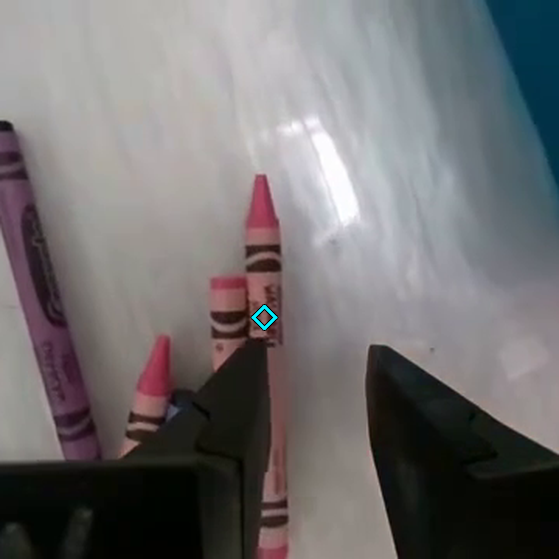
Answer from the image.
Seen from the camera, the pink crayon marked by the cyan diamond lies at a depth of 11 cm.
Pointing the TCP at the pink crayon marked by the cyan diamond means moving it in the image up.
